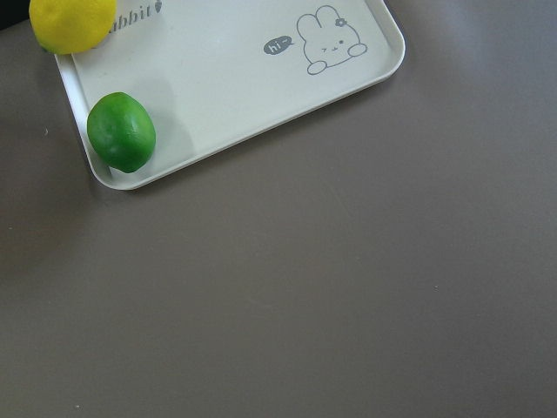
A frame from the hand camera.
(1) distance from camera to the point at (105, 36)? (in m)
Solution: 0.404 metres or so.
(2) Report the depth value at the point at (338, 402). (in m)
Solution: Around 0.322 metres.
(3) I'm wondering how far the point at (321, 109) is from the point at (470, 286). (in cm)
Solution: 19.8 centimetres or so.
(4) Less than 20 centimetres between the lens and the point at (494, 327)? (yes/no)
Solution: No.
